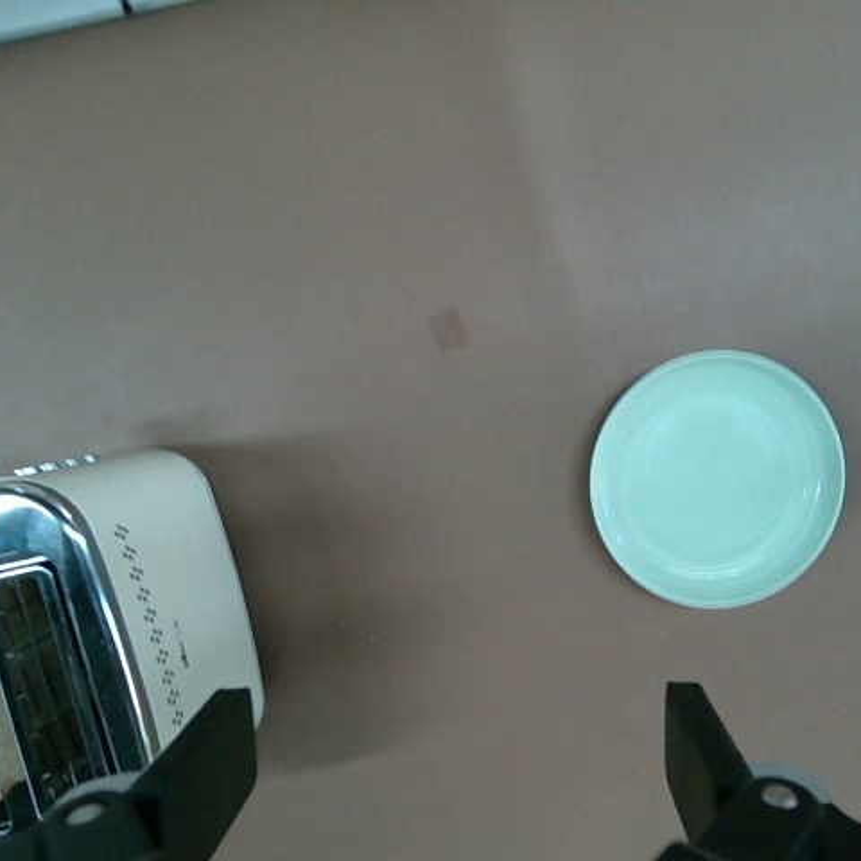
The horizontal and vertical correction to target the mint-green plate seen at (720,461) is 17.9 centimetres to the right and 0.9 centimetres up.
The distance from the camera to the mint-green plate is 55.5 centimetres.
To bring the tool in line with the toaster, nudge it left.
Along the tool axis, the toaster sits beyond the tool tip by 21.2 centimetres.
